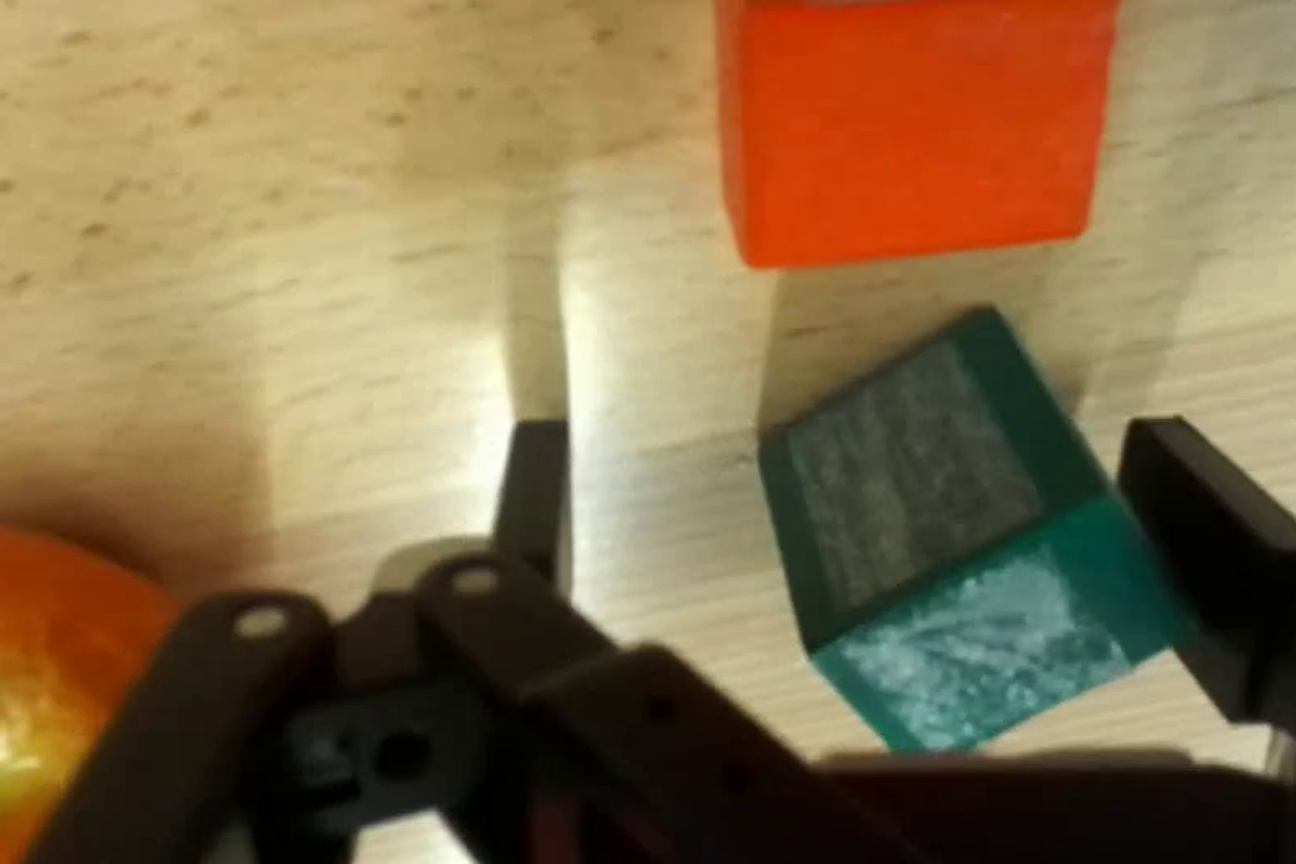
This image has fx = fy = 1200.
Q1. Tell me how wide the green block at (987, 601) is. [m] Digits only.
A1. 0.036

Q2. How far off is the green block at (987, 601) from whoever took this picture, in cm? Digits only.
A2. 12.5

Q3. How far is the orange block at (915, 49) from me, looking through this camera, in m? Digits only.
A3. 0.114

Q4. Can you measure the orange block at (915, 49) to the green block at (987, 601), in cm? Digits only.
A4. 5.6

